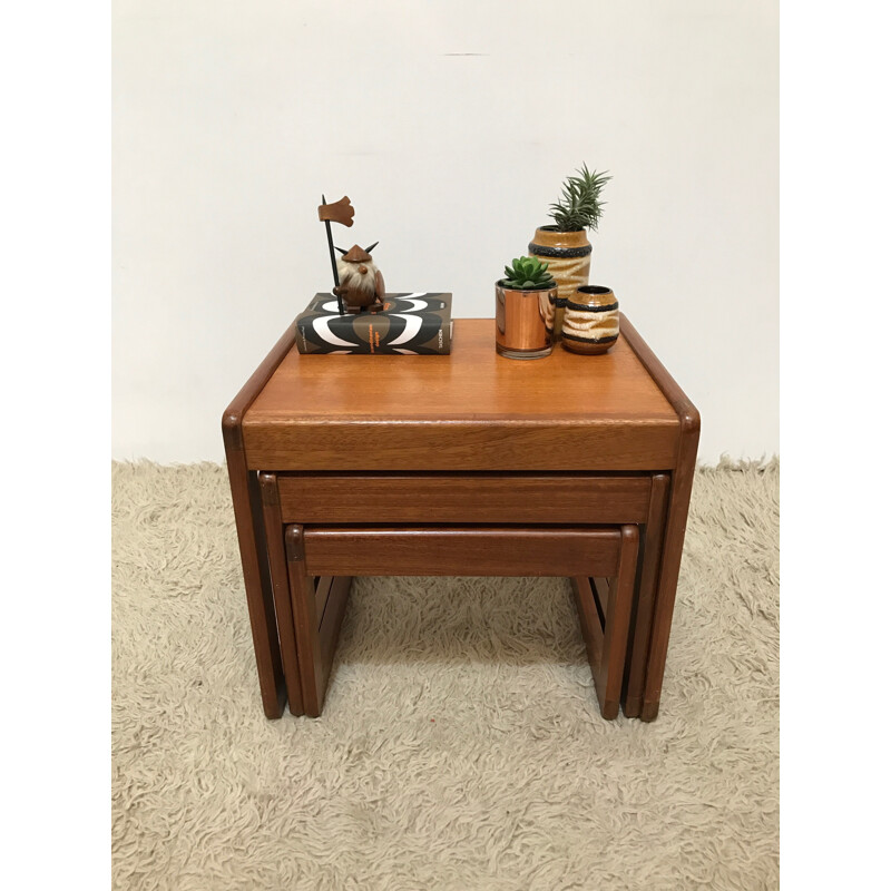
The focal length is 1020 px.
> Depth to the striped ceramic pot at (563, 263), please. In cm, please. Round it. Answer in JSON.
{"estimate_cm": 136}
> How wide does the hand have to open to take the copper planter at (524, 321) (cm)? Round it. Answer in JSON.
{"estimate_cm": 7}
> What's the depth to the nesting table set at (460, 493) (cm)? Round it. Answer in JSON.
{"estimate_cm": 120}
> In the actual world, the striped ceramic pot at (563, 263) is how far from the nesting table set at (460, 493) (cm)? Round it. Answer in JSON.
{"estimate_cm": 37}
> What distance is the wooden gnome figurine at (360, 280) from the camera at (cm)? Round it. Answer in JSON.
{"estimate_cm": 135}
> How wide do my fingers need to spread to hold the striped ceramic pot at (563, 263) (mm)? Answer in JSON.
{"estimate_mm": 80}
